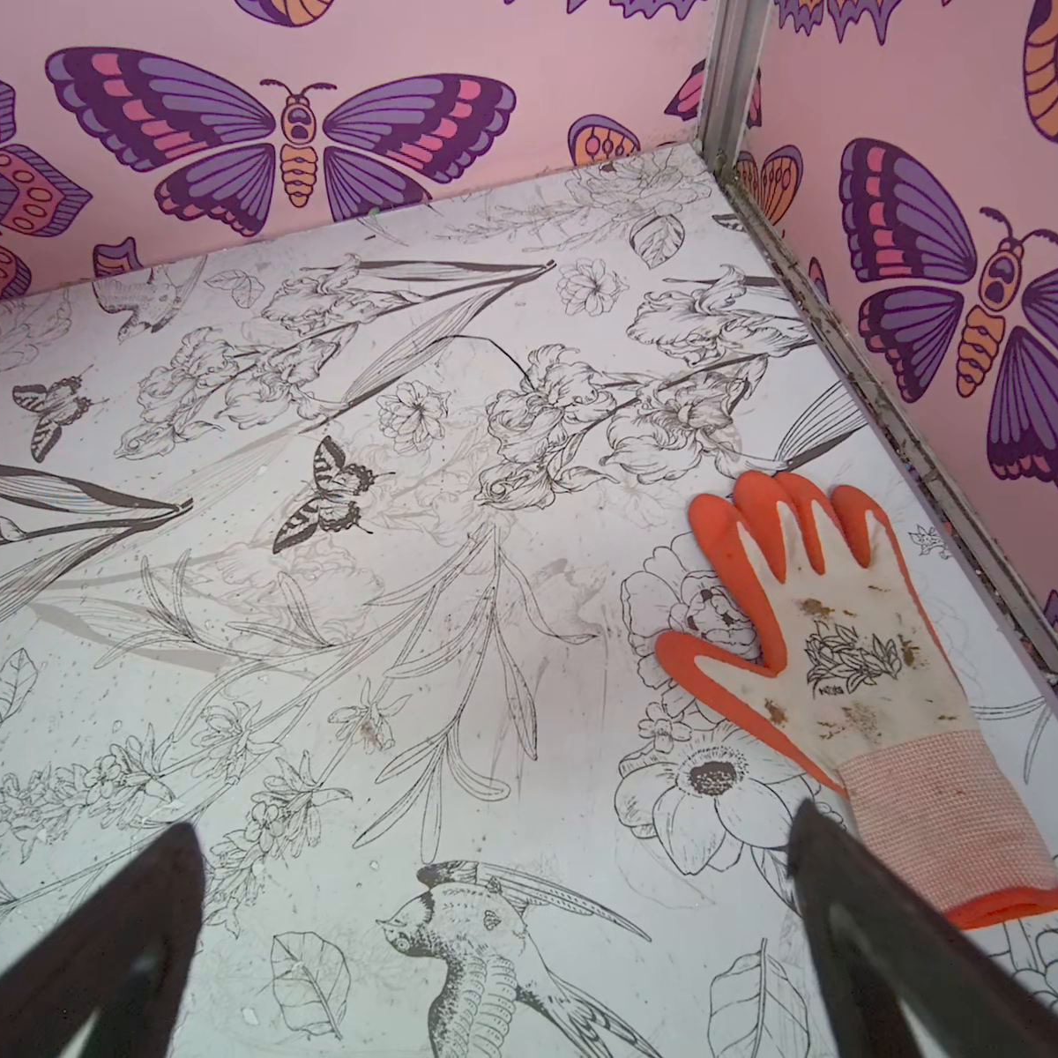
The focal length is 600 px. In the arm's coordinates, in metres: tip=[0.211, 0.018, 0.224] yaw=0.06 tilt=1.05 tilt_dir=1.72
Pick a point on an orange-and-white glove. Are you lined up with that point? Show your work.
Orange-and-white glove: at (854, 699)
Where the gripper would land if lowered straight down: (560, 904)
Error right in the picture ≈ 0.148 m
Error up in the picture ≈ 0.077 m
Picture right, in the arm's axes = (cos(yaw), sin(yaw)) = (cos(0.06), sin(0.06)) = (0.998, 0.060)
Picture up, in the arm's axes = (-sin(yaw), cos(yaw)) = (-0.060, 0.998)
Move = error right × picture right + error up × picture up = 0.148 × (0.998, 0.060) + 0.077 × (-0.060, 0.998) = (0.143, 0.086) m
New position = tip + move = (0.211, 0.018) + (0.143, 0.086) = (0.354, 0.104) m
Distance to move = √(0.143² + 0.086²) = 0.167 m
Lined up (within 0.02 m)? 0.167 ≥ 0.02, so no
